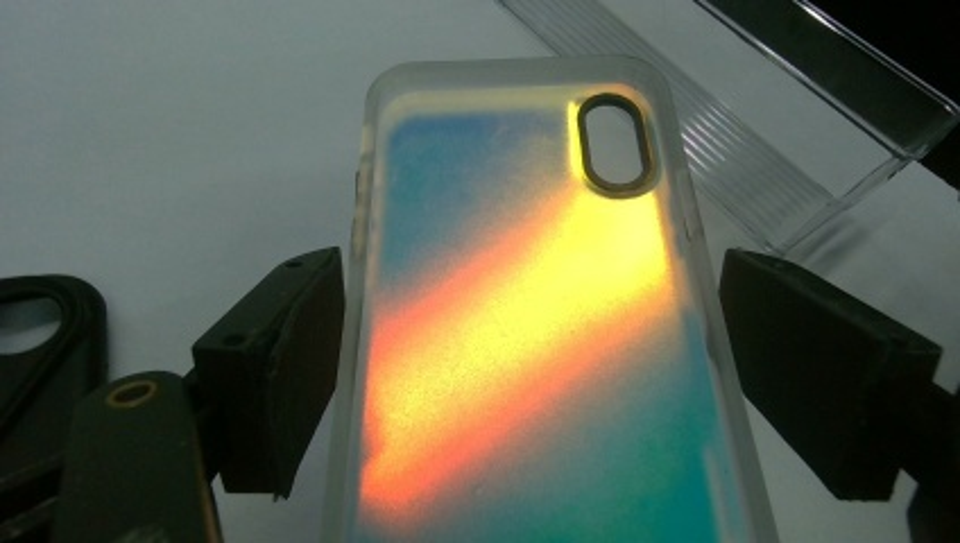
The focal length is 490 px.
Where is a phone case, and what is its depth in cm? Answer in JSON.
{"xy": [542, 421], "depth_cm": 7.8}
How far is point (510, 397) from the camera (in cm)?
8.0
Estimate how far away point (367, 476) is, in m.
0.078
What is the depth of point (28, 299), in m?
0.134
